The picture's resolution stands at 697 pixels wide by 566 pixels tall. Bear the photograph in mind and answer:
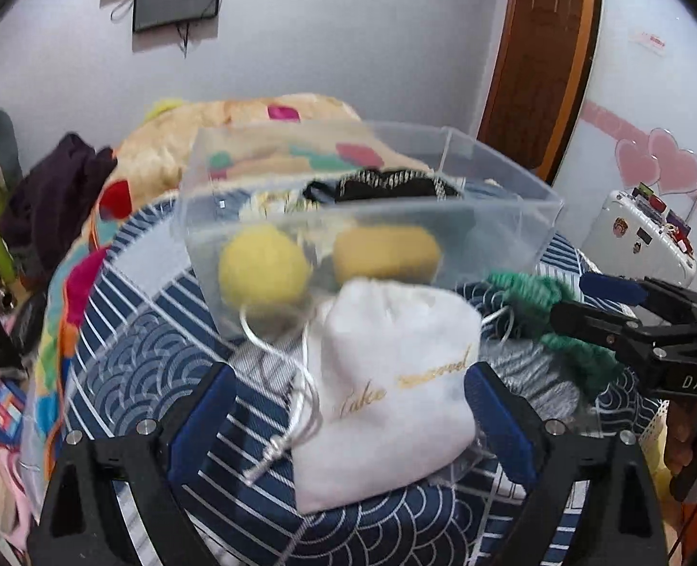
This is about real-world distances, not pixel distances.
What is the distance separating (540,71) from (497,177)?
2.012 metres

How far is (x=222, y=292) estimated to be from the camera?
125 millimetres

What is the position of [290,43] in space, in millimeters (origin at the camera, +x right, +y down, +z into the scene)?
(-288, -1182, 1081)

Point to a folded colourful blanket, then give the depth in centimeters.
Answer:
[168, 136], 52.5 centimeters

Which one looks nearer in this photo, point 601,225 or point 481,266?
point 481,266

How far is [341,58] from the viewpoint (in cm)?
124.9

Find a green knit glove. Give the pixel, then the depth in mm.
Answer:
[537,290], 139 mm

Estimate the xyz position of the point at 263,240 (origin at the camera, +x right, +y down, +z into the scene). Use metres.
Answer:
(-0.033, -0.017, 0.112)

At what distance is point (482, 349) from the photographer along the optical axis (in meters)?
0.133

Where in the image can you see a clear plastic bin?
(504, 223)

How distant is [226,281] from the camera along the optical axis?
0.122m

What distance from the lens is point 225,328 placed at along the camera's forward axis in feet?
0.473

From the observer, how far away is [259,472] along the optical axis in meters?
0.102

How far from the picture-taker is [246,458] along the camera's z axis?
0.350 ft

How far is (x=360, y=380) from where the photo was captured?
0.102 meters

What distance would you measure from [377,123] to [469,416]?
25.6 centimetres

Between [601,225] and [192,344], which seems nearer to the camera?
[192,344]

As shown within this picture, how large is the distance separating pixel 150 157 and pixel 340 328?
0.625 meters

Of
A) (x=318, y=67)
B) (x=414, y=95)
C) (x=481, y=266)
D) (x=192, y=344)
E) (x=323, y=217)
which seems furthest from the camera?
(x=414, y=95)

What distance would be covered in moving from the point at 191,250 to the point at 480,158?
10.28 inches

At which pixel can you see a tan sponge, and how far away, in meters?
(387, 252), 0.144 meters

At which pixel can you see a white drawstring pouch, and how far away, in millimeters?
(393,386), 98 millimeters

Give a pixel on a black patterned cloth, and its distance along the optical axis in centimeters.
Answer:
[393,185], 20.8 centimeters
